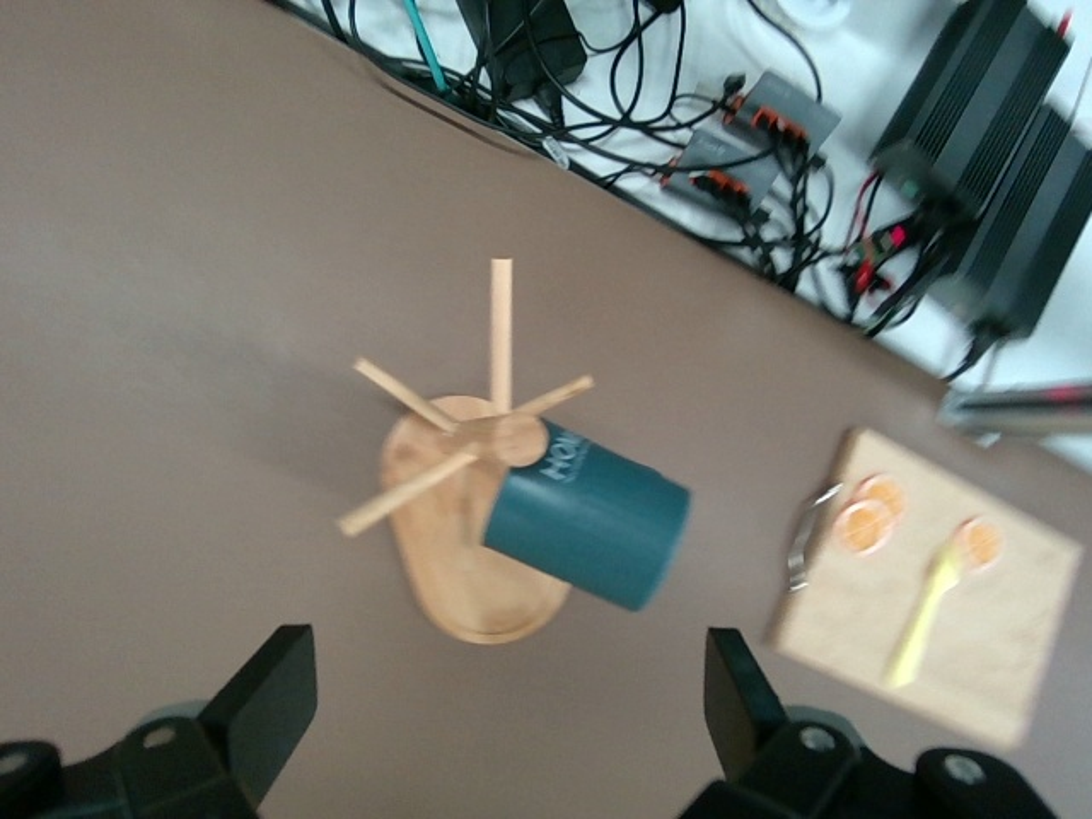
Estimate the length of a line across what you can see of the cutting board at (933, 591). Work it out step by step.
True size: about 24.3 cm
Edge pixels: (888, 698), (977, 490)
Size in the image = sqrt((977 - 888)^2 + (698 - 490)^2) = 226 px
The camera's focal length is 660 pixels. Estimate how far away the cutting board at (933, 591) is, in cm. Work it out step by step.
Depth = focal length * true size / size in the image = 660 * 24.3 / 226 = 71.0 cm
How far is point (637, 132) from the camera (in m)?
0.637
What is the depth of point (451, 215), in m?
0.583
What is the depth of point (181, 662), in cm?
51.5
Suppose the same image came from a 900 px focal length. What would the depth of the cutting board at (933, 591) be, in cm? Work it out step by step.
Depth = focal length * true size / size in the image = 900 * 24.3 / 226 = 96.8 cm
